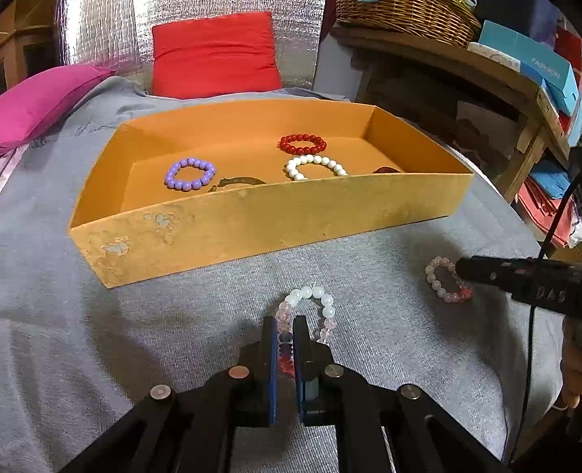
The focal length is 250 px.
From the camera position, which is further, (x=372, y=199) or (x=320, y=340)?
(x=372, y=199)

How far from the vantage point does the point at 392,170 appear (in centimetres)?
28.6

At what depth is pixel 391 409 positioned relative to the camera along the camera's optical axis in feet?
0.200

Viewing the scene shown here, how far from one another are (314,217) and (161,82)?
708 mm

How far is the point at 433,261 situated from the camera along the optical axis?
196 millimetres

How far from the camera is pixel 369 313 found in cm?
15.8

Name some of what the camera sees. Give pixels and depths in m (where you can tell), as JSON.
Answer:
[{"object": "orange box", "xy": [263, 224], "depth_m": 0.164}, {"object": "white-and-pink bracelet", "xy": [312, 301]}, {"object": "red cushion", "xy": [216, 52], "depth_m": 0.598}, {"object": "wicker basket", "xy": [403, 5]}, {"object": "magenta cushion", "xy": [27, 110]}]

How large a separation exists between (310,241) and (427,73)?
0.972 m

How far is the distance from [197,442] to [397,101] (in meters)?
1.152

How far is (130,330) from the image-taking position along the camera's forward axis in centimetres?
13.0

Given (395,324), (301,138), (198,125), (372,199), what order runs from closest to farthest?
(395,324) → (372,199) → (198,125) → (301,138)

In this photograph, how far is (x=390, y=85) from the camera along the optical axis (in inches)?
35.53

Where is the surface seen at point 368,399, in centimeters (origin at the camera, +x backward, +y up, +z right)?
(-6.1, -4.8, 2.4)

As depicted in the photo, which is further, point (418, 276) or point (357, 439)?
point (418, 276)

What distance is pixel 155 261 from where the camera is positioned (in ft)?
0.491

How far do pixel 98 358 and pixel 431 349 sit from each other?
226 mm

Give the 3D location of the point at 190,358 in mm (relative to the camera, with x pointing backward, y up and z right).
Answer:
(-126, -71, -59)

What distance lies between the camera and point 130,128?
0.237m
